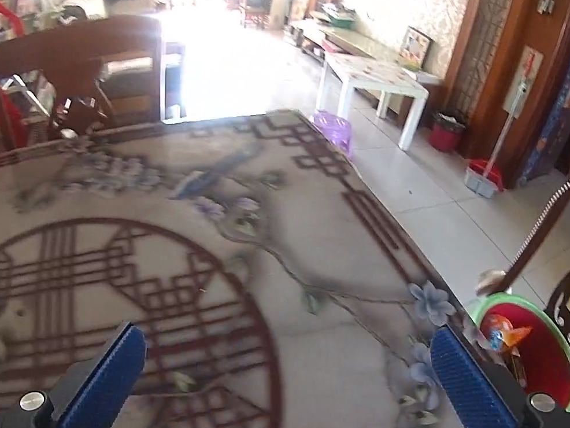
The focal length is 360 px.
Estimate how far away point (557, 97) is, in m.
1.684
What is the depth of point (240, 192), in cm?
50.1
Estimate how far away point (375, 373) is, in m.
0.325
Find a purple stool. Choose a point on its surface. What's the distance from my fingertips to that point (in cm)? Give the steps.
Where the fingertips would meet: at (287, 321), depth ≈ 13.1 cm
Purple stool: at (338, 130), depth ≈ 187.7 cm
Forward = object depth − fingertip depth = 187.7 − 13.1 = 174.6 cm
Right of the fingertips ≈ 27.2 cm
Down from the fingertips ≈ -57.2 cm
Total distance = √(forward² + right² + down²) = √(174.6² + 27.2² + (-57.2)²) = 185.7 cm
